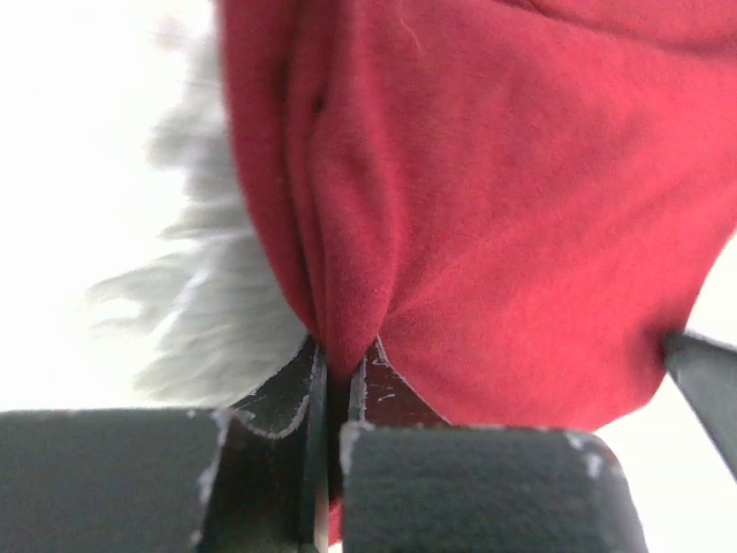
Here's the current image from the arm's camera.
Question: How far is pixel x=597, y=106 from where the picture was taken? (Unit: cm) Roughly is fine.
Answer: It's about 15 centimeters away.

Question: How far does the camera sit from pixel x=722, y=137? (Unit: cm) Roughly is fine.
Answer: Approximately 20 centimeters.

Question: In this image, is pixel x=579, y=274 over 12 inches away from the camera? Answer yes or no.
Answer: no

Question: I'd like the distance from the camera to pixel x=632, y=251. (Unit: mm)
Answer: Estimated at 206 millimeters.

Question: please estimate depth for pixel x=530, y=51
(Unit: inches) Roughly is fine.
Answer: That's 5 inches.

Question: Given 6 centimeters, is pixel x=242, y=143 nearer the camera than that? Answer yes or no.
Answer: no

